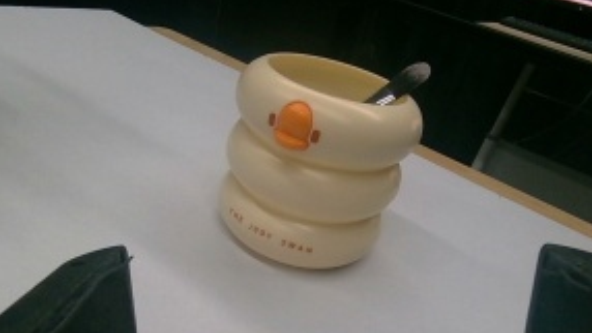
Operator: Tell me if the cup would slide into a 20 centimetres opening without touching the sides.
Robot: yes
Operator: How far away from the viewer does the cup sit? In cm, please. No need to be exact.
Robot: 21 centimetres
